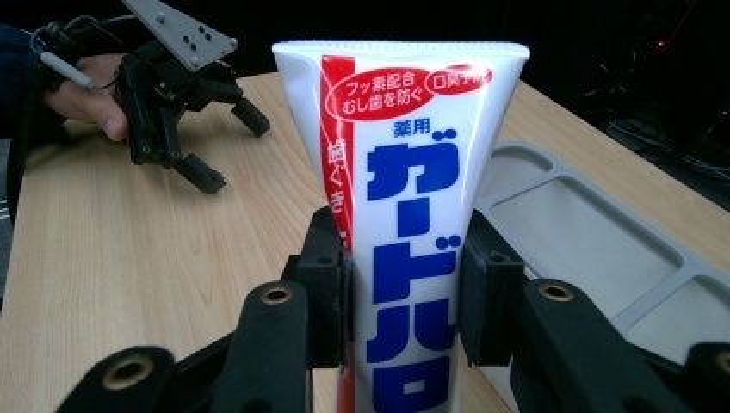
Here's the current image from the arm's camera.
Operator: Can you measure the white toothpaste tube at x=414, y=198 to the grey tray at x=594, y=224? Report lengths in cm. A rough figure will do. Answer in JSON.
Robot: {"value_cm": 18}
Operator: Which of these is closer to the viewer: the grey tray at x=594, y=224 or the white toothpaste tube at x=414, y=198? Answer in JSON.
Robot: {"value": "white toothpaste tube"}
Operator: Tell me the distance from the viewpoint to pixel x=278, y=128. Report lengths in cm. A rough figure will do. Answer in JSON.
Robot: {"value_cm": 42}
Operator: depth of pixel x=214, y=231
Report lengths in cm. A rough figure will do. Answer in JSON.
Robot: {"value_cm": 31}
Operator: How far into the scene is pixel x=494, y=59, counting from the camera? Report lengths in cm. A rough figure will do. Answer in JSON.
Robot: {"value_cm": 7}
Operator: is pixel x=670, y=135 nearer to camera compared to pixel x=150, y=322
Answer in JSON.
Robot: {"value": false}
